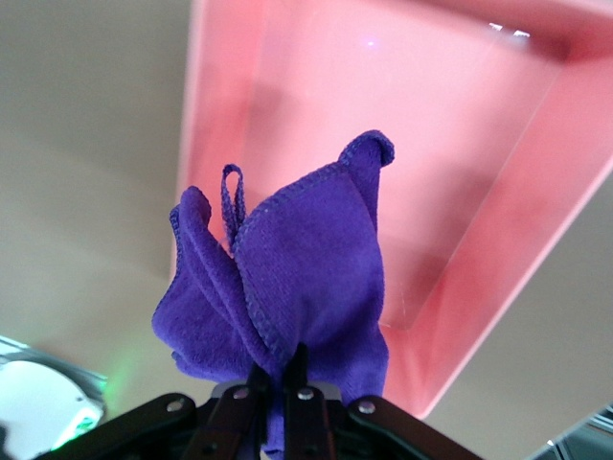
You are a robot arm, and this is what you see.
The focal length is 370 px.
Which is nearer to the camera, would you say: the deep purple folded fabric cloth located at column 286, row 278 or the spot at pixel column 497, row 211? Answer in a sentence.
It's the deep purple folded fabric cloth located at column 286, row 278.
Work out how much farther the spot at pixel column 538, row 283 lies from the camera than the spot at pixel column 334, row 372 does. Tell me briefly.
18.6 cm more distance.
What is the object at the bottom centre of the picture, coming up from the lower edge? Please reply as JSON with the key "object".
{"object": "robot gripper"}
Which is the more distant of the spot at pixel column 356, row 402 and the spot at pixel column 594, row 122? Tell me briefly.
The spot at pixel column 594, row 122.
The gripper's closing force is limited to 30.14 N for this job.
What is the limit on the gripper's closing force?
30.14 N
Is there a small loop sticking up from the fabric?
Yes, a small loop sticks up from the fabric.
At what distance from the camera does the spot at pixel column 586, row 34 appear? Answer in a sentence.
It's roughly 22.9 cm from the lens.
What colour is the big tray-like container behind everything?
The container is pink.
